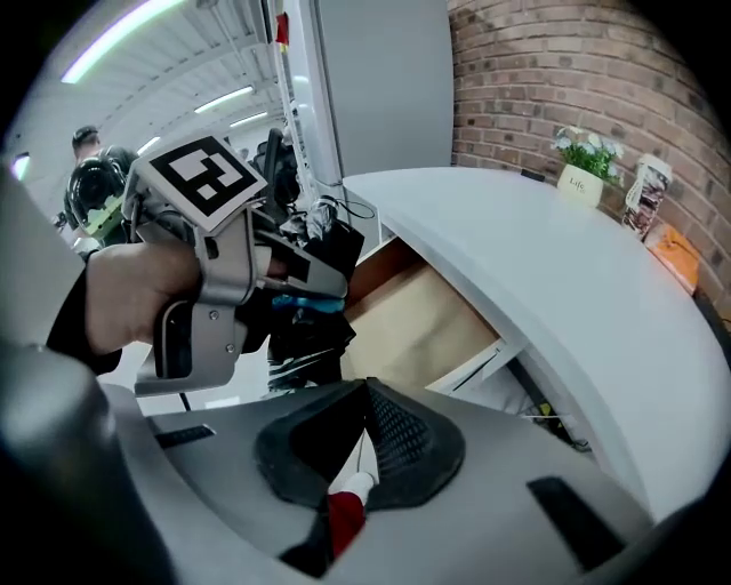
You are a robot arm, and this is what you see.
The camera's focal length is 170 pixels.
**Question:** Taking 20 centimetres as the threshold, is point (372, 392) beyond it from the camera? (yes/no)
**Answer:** No

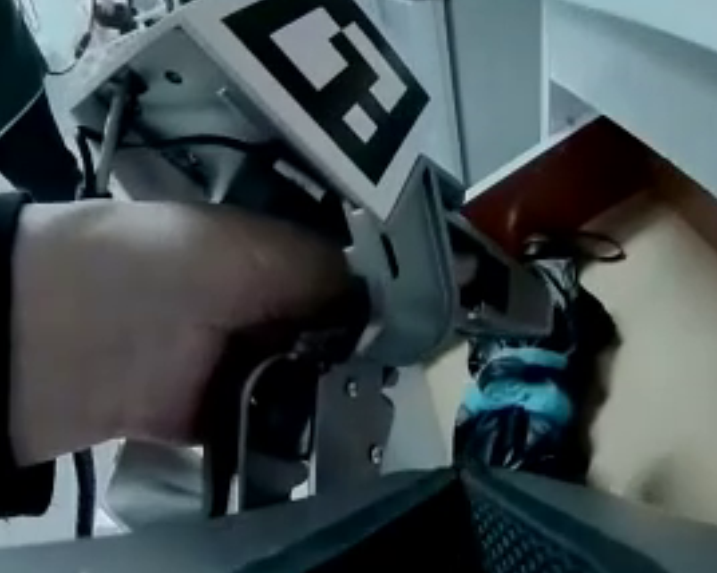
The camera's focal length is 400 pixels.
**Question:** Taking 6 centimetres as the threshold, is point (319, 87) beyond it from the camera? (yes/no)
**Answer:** Yes

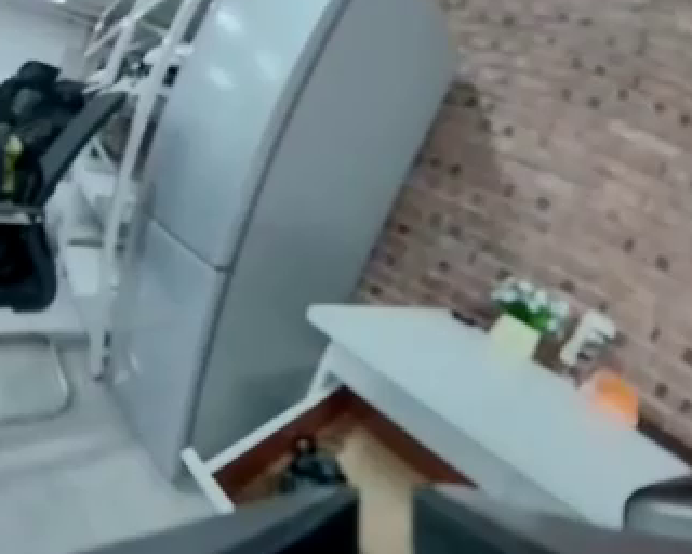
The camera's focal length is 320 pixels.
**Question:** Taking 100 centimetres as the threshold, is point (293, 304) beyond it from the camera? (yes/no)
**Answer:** No

